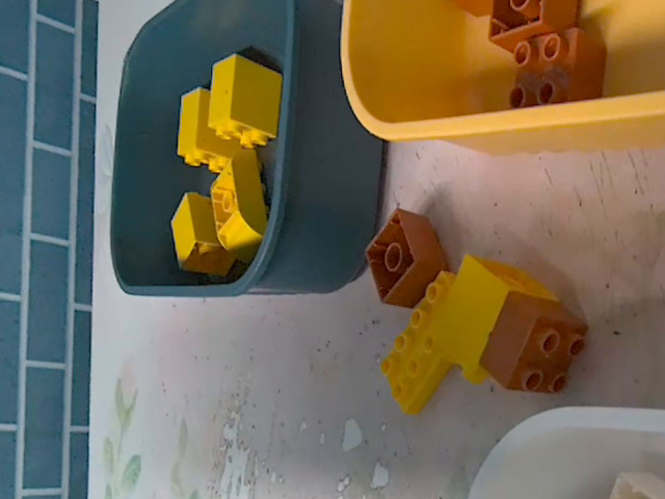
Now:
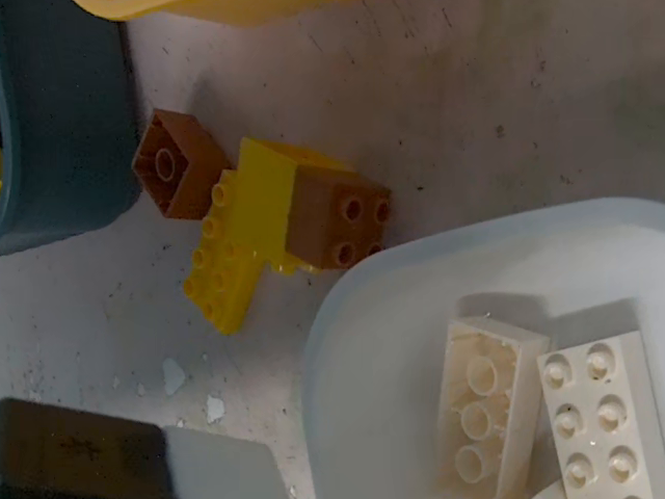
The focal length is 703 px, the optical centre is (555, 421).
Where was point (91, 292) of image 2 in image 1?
[302, 342]
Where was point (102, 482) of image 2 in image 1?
moved
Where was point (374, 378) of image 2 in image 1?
out of view
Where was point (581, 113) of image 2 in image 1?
out of view
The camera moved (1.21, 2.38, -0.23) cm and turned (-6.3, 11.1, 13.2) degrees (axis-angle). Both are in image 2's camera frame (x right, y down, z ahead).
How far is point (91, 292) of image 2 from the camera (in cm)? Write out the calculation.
Same point in image 1: (302, 342)
Lens distortion: small, but non-square pixels can throw off triangulation
Estimated depth ≈ 40.4 cm
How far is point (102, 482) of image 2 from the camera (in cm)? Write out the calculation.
Same point in image 1: it moved, so can't triangulate
Estimated depth ≈ 10.3 cm
